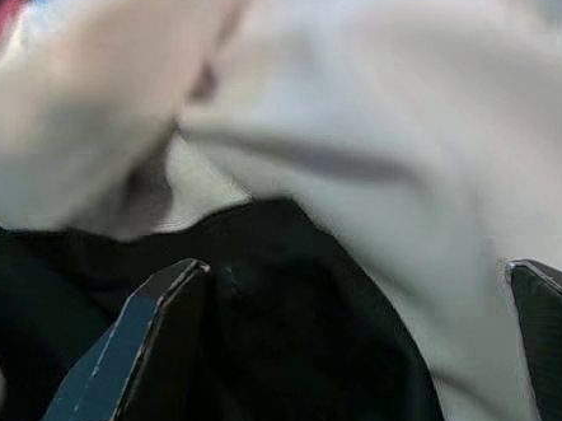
Operator: Which one is closer up, the surface at 224,205 or the surface at 482,341?
Robot: The surface at 482,341.
Operator: Which object, the surface at 552,358 or the surface at 453,227, has more distance to the camera?
Robot: The surface at 453,227.
Operator: The surface at 468,26 is less than 0.09 m from camera, true? Write 1 for yes and 0 for no.
Robot: 0
Operator: What's the distance to the surface at 397,164 from the camera position?
Robot: 0.122 m.
Operator: What's the z-distance of the surface at 463,33 from the camera?
Robot: 0.134 m.
Operator: Judging from the image, how far is the surface at 482,341 from the surface at 397,164?
Robot: 0.044 m.
Operator: Checking: how far is the surface at 453,227 from the surface at 463,33?
Robot: 0.055 m.
